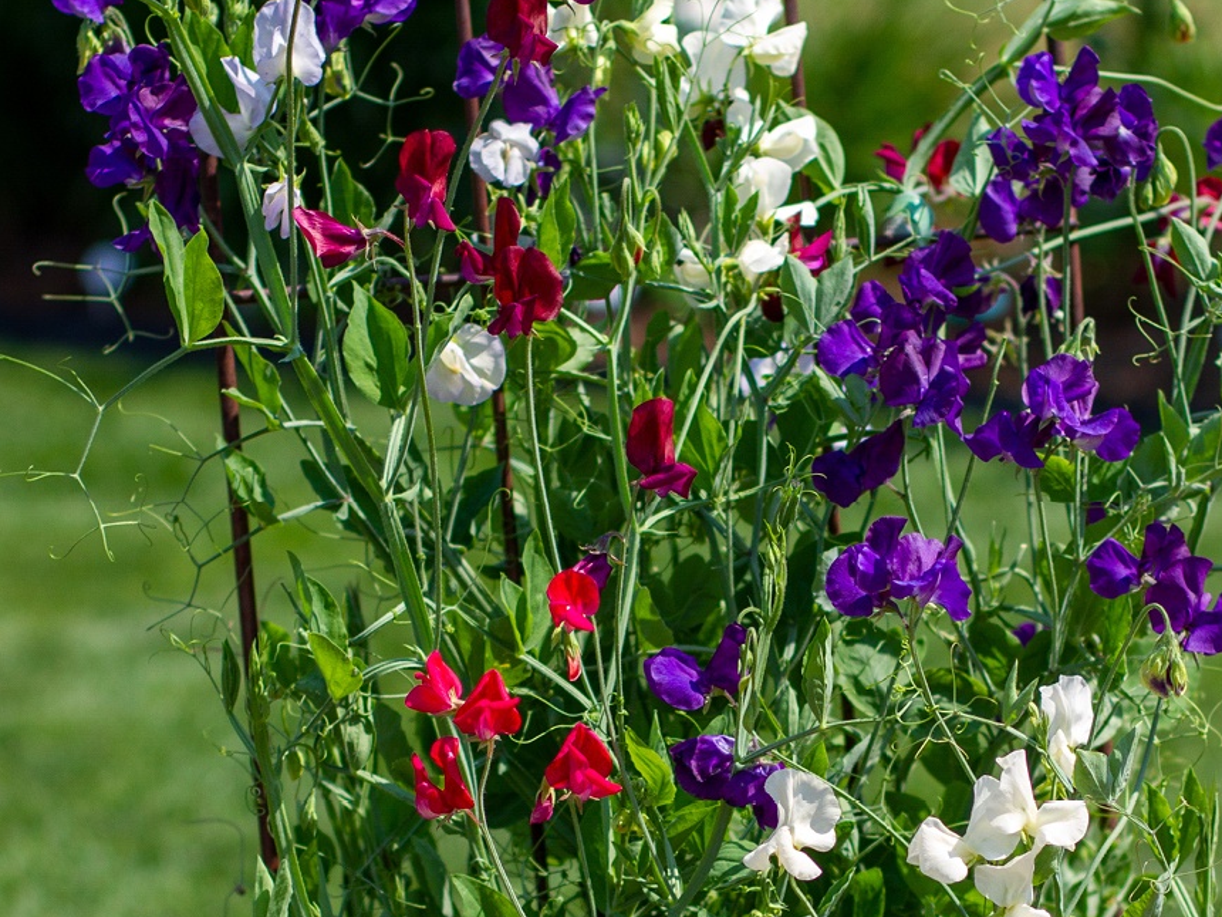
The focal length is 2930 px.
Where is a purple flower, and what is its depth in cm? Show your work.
Position in the image: (1056, 418)
Edge pixels: (965, 435), (1127, 410)
Size in pixels = sqrt((1127 - 965)^2 + (435 - 410)^2) = 164 px
Real size: about 7.1 cm
Distance = focal length * real size / size in pixels = 2930 * 7.1 / 164 = 126.8 cm
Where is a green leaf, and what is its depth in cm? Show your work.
Position in the image: (188, 277)
Edge pixels: (157, 198), (208, 334)
Size in pixels = sqrt((208 - 157)^2 + (334 - 198)^2) = 145 px
Real size: about 6.0 cm
Distance = focal length * real size / size in pixels = 2930 * 6.0 / 145 = 121.2 cm
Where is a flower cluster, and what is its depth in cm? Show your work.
Position in the image: (1066, 145)
Edge pixels: (983, 231), (1128, 83)
Size in pixels = sqrt((1128 - 983)^2 + (231 - 83)^2) = 207 px
Real size: about 9.3 cm
Distance = focal length * real size / size in pixels = 2930 * 9.3 / 207 = 131.6 cm
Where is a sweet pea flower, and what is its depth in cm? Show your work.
Position in the image: (897, 572)
Edge pixels: (829, 572), (964, 577)
Size in pixels = sqrt((964 - 829)^2 + (577 - 572)^2) = 135 px
Real size: about 5.7 cm
Distance = focal length * real size / size in pixels = 2930 * 5.7 / 135 = 123.7 cm
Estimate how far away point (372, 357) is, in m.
1.257
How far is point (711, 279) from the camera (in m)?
1.306
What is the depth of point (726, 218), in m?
1.291
